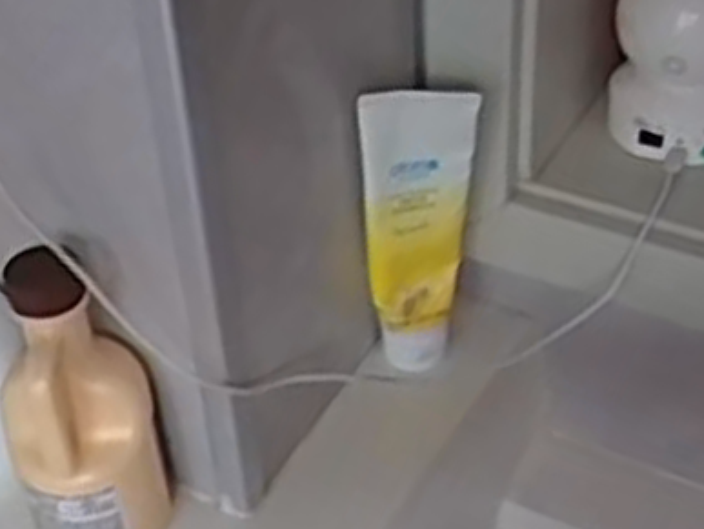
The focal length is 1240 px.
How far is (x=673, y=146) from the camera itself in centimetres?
70.3

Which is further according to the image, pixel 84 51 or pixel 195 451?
pixel 195 451

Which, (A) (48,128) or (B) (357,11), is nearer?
(A) (48,128)

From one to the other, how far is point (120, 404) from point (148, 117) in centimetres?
14.8

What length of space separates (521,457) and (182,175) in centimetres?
40.4

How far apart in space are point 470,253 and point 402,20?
150 mm

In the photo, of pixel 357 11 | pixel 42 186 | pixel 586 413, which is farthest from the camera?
pixel 586 413

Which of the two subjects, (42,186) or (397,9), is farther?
(397,9)

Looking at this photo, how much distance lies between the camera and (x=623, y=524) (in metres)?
0.82

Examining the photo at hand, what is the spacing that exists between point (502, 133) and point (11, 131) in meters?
0.27

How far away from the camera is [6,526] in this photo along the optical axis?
0.64 meters

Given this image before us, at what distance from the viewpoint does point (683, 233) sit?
2.194 feet

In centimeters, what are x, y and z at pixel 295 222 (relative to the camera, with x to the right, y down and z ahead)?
(-2.9, -2.2, 63.8)

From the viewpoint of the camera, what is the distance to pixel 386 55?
0.67 meters

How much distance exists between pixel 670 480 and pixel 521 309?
0.481 ft

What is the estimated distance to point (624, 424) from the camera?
2.532 feet

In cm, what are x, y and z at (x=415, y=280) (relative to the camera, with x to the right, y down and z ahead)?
(3.5, 0.9, 69.0)

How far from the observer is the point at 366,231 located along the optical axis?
669mm

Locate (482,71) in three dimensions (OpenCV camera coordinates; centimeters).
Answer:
(7.1, -10.4, 67.3)

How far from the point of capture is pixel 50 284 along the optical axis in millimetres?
528

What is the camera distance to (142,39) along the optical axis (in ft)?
1.57

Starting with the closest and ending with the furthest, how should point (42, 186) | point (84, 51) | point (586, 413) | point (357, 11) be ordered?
point (84, 51), point (42, 186), point (357, 11), point (586, 413)

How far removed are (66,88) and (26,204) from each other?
0.09 meters
